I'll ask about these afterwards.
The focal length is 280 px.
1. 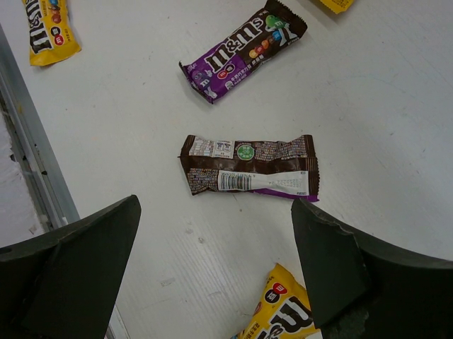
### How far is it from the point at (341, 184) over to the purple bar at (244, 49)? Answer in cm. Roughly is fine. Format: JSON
{"estimate_cm": 16}

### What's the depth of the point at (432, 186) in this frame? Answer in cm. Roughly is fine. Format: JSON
{"estimate_cm": 24}

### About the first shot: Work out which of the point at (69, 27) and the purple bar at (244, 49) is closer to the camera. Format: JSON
{"estimate": "purple bar at (244, 49)"}

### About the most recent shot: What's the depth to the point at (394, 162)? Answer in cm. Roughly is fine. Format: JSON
{"estimate_cm": 25}

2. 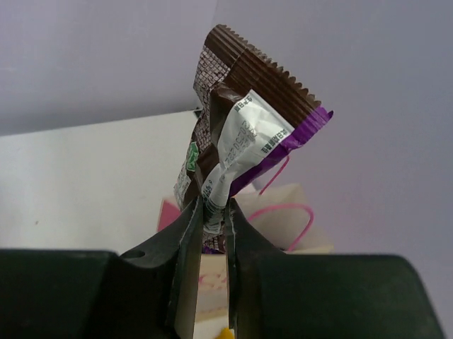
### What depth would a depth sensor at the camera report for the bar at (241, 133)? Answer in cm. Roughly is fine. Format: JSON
{"estimate_cm": 11}

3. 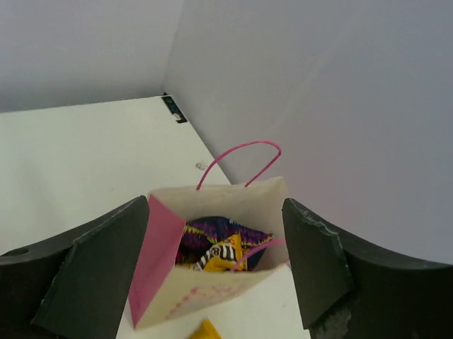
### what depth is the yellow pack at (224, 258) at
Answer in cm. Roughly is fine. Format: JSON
{"estimate_cm": 40}

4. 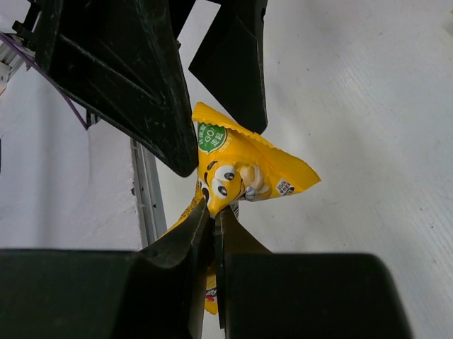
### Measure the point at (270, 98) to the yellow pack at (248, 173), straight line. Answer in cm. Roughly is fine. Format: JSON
{"estimate_cm": 20}

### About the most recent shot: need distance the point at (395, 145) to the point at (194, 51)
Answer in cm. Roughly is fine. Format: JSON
{"estimate_cm": 29}

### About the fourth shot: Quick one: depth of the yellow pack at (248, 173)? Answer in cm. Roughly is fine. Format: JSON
{"estimate_cm": 12}

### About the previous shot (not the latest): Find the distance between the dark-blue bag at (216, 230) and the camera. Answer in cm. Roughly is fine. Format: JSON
{"estimate_cm": 42}

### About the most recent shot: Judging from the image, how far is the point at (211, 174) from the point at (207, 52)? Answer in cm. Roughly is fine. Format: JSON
{"estimate_cm": 12}

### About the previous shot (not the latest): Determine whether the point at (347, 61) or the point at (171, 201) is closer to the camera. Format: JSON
{"estimate": "point at (171, 201)"}

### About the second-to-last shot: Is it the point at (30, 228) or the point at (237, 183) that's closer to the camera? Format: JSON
{"estimate": "point at (30, 228)"}

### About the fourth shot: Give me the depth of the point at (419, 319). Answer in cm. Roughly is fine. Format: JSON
{"estimate_cm": 19}

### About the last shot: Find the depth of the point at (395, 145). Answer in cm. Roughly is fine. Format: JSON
{"estimate_cm": 22}

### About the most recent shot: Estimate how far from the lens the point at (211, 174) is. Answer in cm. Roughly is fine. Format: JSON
{"estimate_cm": 12}

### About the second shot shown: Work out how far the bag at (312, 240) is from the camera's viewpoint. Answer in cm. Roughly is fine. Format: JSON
{"estimate_cm": 38}

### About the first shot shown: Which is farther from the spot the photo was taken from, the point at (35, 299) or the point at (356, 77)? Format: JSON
{"estimate": "point at (356, 77)"}

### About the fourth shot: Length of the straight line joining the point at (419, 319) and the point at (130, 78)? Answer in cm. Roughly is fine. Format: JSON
{"estimate_cm": 24}

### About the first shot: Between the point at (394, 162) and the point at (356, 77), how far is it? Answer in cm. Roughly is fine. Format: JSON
{"estimate_cm": 9}

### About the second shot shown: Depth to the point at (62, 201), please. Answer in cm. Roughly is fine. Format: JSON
{"estimate_cm": 58}

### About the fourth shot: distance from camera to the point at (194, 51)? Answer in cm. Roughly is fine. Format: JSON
{"estimate_cm": 39}

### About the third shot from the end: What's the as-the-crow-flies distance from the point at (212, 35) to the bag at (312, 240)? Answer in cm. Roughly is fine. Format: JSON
{"estimate_cm": 33}

